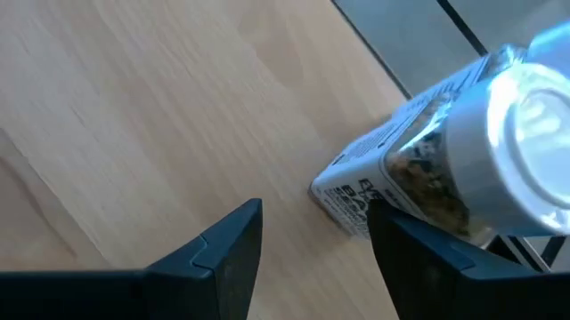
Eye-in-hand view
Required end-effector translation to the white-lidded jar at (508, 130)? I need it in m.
0.044 to the right, then 0.038 up, then 0.026 back
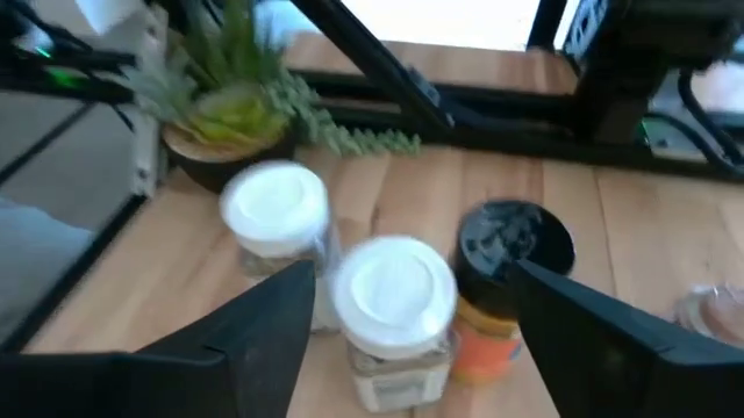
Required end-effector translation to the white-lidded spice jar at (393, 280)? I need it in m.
0.005 to the left, then 0.019 down, then 0.028 forward
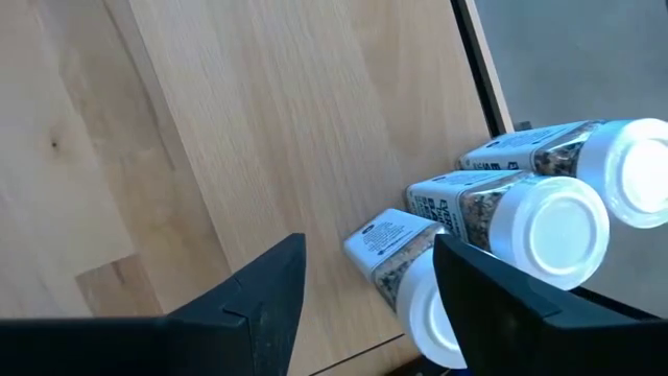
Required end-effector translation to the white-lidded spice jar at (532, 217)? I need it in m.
0.062 to the right, then 0.001 up, then 0.019 forward
